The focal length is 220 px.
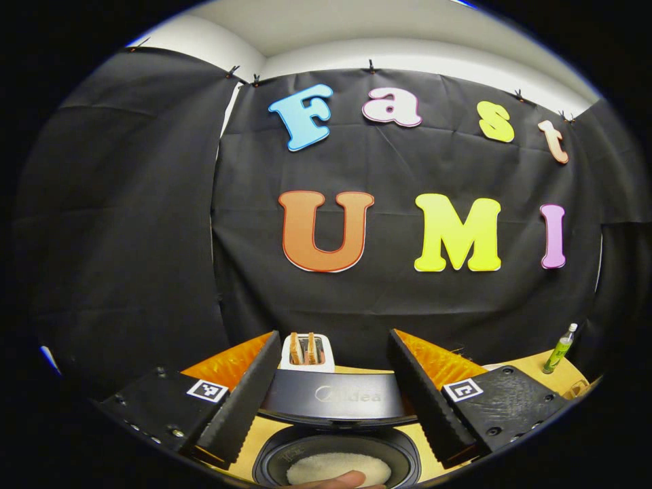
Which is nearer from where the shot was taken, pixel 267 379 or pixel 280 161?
pixel 267 379

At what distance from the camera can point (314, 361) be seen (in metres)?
0.426

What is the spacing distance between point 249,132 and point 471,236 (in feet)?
3.143

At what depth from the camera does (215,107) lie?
2.006ft

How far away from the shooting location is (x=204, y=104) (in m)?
0.560

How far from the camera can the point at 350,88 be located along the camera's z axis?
0.669m

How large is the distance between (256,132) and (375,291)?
2.686 ft

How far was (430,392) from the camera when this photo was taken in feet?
0.214

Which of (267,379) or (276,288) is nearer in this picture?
(267,379)

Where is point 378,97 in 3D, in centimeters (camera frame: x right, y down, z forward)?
(19.2, -65.5, 64.4)

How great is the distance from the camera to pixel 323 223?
0.710m

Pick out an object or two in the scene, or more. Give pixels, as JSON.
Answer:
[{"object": "pot", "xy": [336, 458]}]

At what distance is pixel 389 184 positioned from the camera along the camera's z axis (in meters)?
0.687

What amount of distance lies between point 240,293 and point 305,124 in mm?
750

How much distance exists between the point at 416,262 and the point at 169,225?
0.822 m

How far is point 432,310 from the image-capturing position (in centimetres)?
65.5

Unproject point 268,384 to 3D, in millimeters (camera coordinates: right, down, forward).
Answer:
(-37, 96, 102)
